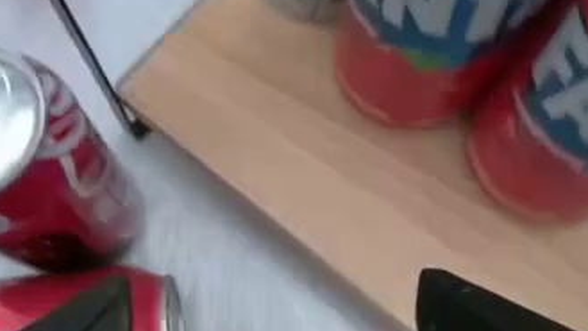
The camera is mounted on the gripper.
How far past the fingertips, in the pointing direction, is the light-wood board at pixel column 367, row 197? approx. 0.136 meters
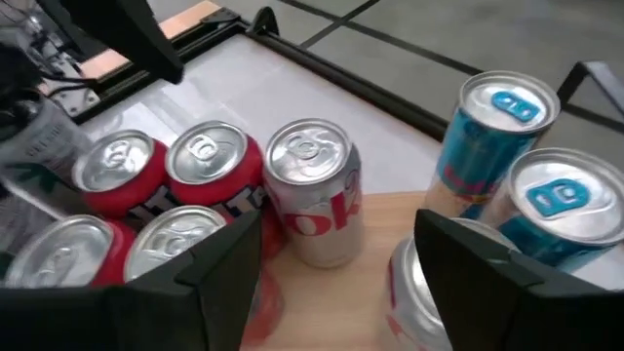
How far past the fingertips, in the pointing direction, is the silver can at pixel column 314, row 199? approx. 0.076 meters
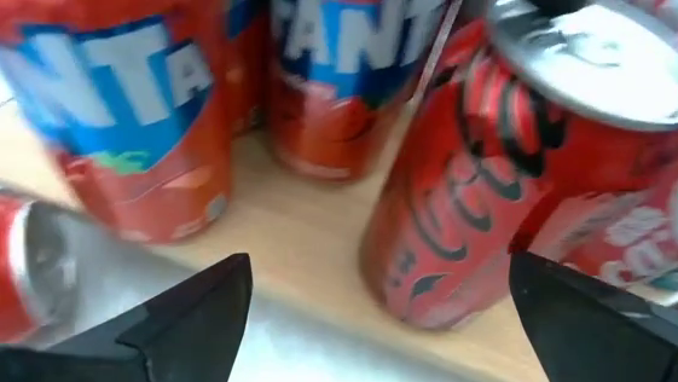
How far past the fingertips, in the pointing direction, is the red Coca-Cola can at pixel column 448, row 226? approx. 0.018 meters
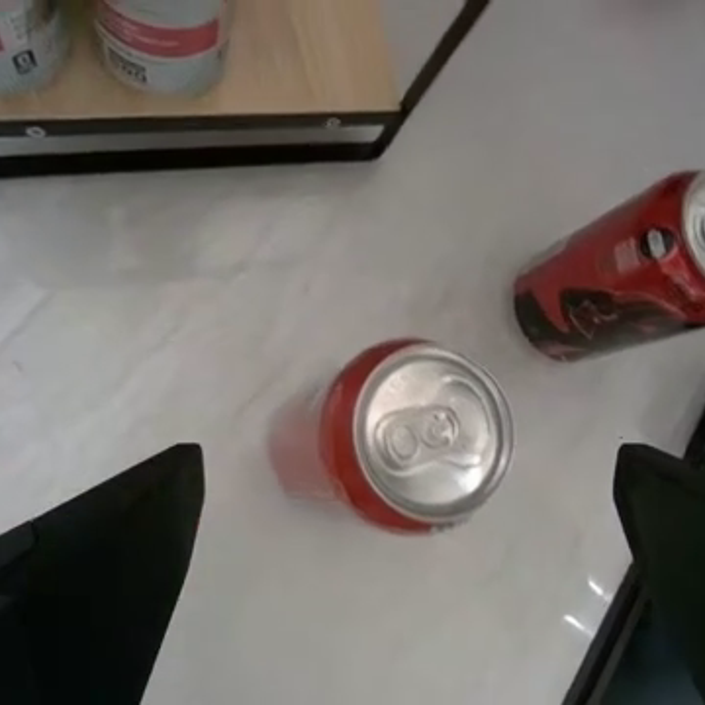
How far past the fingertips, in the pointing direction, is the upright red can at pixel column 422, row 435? approx. 0.075 meters
